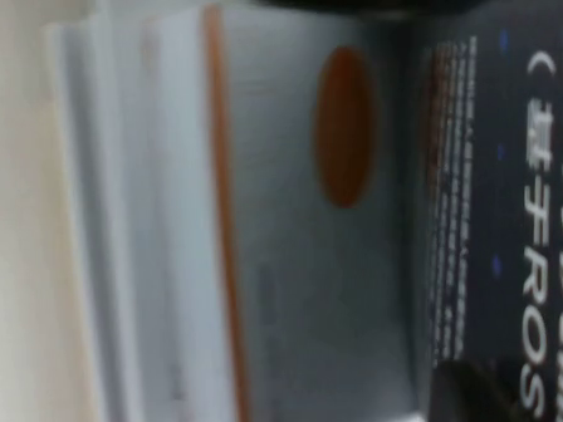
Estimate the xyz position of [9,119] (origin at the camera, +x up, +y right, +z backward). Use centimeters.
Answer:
(3.0, -8.8, -24.2)

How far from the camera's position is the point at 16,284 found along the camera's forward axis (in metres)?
0.241

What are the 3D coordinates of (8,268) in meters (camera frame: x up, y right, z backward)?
(-0.018, -0.088, -0.239)

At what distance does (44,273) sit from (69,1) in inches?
3.82

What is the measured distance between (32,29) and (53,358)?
112 millimetres

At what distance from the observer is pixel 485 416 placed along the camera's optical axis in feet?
0.301

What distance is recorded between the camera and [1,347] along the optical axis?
0.772ft

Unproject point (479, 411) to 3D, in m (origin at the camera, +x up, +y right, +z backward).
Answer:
(-0.024, 0.024, -0.093)

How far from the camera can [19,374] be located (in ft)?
0.790

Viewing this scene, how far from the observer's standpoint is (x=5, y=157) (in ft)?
0.788

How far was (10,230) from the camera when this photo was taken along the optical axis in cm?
24.0

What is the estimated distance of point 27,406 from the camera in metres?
0.243

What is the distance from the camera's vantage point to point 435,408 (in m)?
0.110

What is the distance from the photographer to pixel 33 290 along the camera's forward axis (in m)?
0.247
